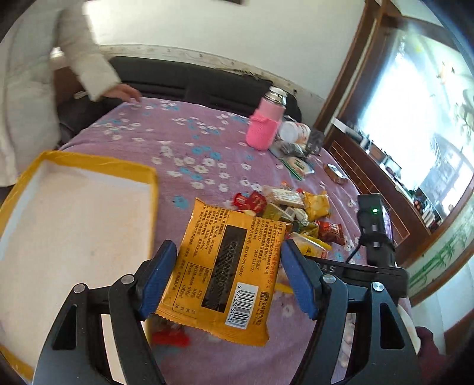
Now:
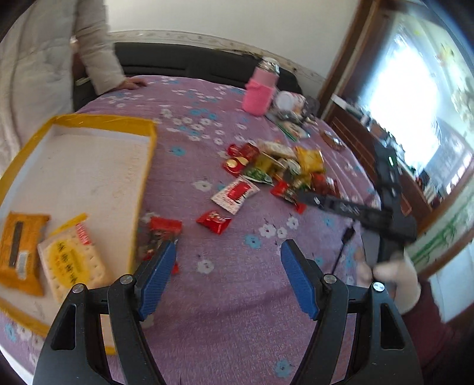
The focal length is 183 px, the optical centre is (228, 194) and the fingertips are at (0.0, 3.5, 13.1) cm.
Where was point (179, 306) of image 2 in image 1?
[193, 374]
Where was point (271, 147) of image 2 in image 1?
[279, 196]
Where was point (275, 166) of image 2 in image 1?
[283, 219]
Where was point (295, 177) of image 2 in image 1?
[302, 229]
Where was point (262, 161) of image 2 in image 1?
[270, 214]
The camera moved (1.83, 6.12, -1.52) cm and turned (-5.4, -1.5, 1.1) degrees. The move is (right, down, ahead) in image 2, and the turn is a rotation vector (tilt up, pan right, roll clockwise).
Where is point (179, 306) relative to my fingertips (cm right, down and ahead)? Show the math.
Same point in image 1: (193, 374)
Lens distortion: too large to triangulate
Estimated depth ≈ 14.5 cm
Right of the camera ≈ -4.6 cm
Down from the camera ≈ 10.6 cm
Offset = (right, down, depth) − fingertips = (-4.6, 10.6, 14.5) − (0.0, 3.5, 13.1) = (-4.6, 7.1, 1.4) cm
Would closing now pinch that exact spot? no
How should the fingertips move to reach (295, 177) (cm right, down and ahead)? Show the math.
Same point in image 1: (302, 229)
Lens distortion: too large to triangulate
Estimated depth ≈ 31.6 cm
Right of the camera ≈ 12.2 cm
Down from the camera ≈ -3.1 cm
Offset = (right, down, depth) − fingertips = (12.2, -3.1, 31.6) − (0.0, 3.5, 13.1) = (12.2, -6.6, 18.5) cm
Would closing now pinch that exact spot? no
